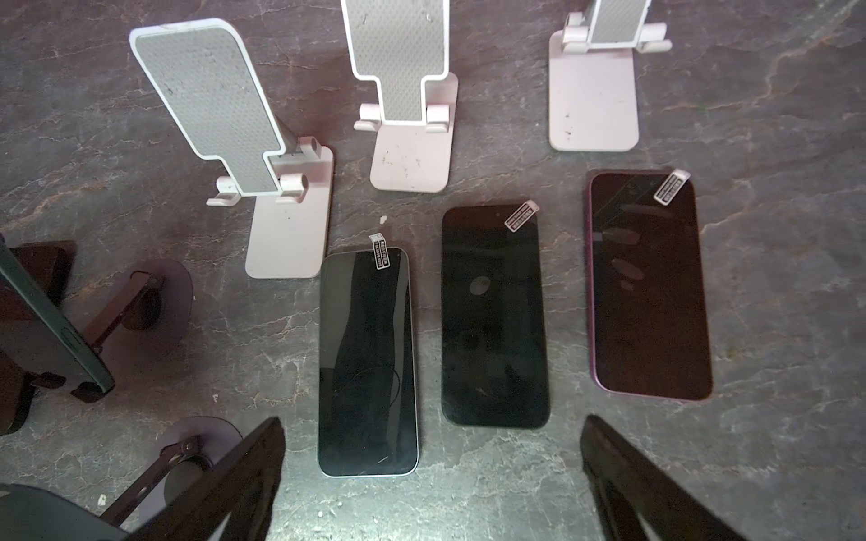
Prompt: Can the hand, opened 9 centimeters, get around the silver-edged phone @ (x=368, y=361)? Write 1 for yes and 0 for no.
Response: 1

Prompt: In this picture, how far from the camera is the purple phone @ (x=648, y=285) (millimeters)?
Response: About 208 millimeters from the camera.

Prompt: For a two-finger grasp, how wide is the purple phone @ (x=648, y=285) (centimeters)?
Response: Looks like 7.4 centimeters.

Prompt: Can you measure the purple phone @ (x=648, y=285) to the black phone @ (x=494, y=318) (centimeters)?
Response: It comes to 10.6 centimeters.

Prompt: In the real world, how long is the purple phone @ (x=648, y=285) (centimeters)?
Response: My estimate is 14.7 centimeters.

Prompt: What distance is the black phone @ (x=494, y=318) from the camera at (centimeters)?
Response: Close to 21.6 centimeters.

